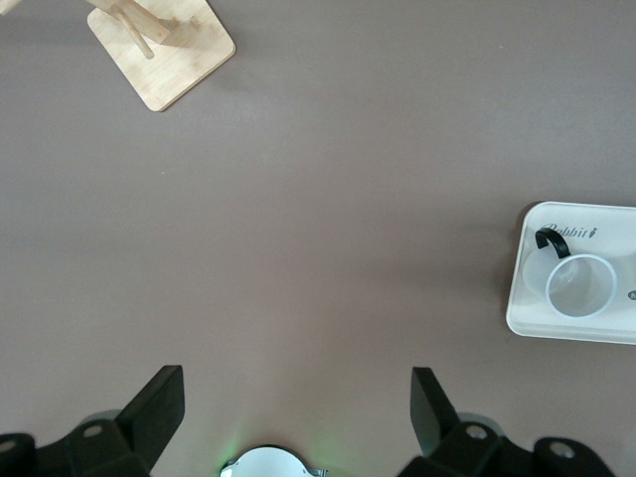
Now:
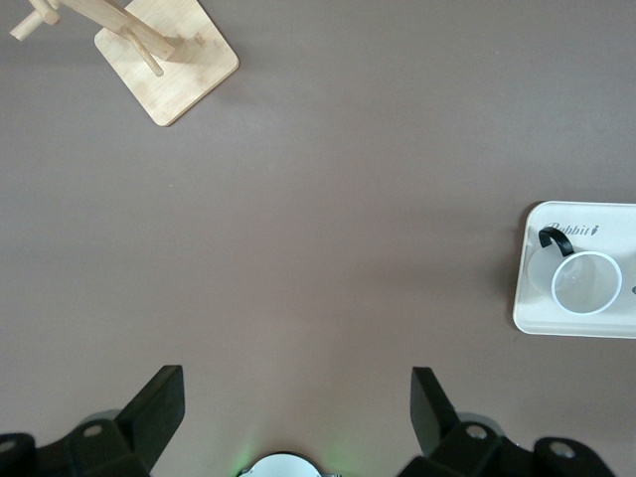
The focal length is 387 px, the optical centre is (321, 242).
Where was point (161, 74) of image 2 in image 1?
[151, 56]
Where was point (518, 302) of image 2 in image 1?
[511, 304]
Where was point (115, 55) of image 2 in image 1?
[108, 36]
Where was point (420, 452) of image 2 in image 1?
on the gripper
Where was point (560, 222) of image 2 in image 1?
[558, 223]
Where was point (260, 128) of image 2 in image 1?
[255, 117]
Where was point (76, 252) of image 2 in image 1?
[65, 238]
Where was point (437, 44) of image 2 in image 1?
[439, 36]
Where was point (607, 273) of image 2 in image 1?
[603, 277]
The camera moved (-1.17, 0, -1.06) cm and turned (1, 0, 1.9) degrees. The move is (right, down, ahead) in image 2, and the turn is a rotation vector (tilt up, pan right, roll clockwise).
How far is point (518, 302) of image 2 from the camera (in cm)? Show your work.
In image 1: (511, 304)
Lens distortion: small
Without the rotation = (511, 304) rotated by (-1, 0, -1.9) degrees = (514, 305)
Disparity in x = 514 - 518 = -4 px, too small to triangulate
Estimated depth ≈ 63.1 cm
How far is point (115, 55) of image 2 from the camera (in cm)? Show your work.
In image 1: (108, 36)
Lens distortion: small
Without the rotation = (108, 36) rotated by (-1, 0, -1.9) degrees = (103, 52)
Disparity in x = 103 - 115 = -12 px
Pixels from centre = 103 - 321 = -218 px
Depth = (focal length × move right - pixels from centre × move ahead) / disparity = (387 × (-1.17) - (-218) × (-1.06)) / (-12) = (-452.79 - 231.08) / (-12) = -683.87 / (-12) = 57.0 cm
